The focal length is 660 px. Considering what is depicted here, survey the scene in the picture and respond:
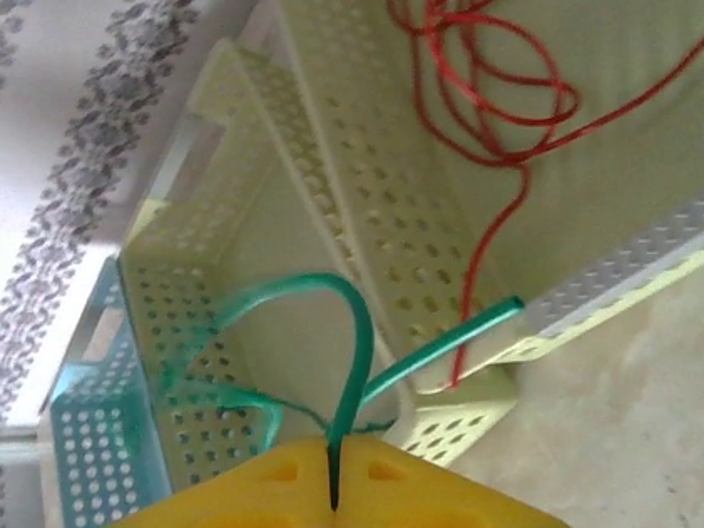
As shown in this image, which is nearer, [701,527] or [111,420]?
[701,527]

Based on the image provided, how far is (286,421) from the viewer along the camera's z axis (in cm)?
45.8

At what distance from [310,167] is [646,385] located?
18.8cm

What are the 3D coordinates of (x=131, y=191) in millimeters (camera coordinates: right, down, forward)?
(-237, -78, 694)

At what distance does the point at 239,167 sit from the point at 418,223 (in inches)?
8.45

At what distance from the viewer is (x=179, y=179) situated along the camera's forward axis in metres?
0.485

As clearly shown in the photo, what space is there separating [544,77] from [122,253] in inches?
13.71

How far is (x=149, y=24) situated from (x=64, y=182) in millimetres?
199

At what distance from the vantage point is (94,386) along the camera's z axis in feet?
2.091

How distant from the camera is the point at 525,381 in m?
0.319

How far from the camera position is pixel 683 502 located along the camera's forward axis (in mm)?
260

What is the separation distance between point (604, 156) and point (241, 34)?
40.5 cm

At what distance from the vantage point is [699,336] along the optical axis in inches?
10.24

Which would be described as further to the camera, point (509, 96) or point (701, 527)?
point (509, 96)

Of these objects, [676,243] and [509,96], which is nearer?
[676,243]

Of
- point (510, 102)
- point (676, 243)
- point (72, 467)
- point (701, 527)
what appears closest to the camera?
point (676, 243)

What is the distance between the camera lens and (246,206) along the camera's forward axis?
0.526 meters

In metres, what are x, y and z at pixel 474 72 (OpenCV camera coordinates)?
(0.065, -0.103, 0.350)

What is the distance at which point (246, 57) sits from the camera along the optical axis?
1.336 feet

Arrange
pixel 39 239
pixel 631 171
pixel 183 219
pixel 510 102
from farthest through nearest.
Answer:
1. pixel 39 239
2. pixel 183 219
3. pixel 510 102
4. pixel 631 171

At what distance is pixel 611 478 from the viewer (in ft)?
0.929

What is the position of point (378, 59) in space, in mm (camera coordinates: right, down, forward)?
(16, -123, 390)

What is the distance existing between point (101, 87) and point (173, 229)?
174mm
